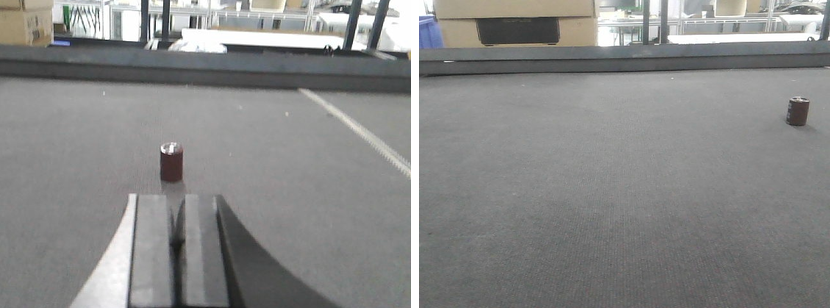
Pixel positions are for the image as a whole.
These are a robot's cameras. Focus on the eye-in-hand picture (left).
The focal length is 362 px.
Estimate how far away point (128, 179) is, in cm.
45.3
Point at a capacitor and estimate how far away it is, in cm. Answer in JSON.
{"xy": [172, 161], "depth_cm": 45.2}
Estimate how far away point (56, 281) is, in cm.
29.3
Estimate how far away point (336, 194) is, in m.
0.45
